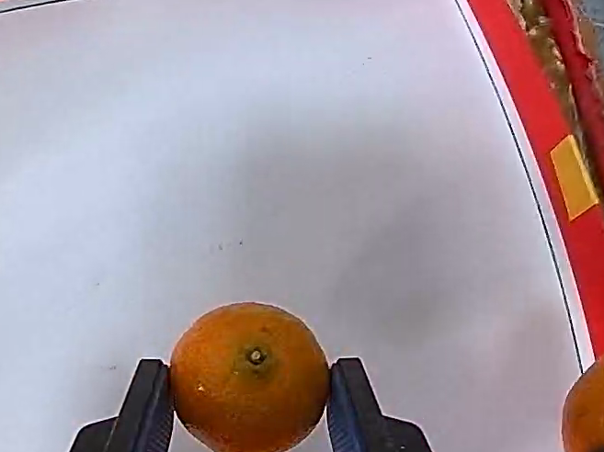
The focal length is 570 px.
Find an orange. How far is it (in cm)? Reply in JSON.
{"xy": [247, 373], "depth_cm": 10.7}
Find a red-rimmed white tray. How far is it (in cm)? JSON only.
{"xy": [79, 145], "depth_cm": 19.0}
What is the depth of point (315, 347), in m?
0.116
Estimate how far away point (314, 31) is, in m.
0.210
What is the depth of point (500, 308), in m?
0.159
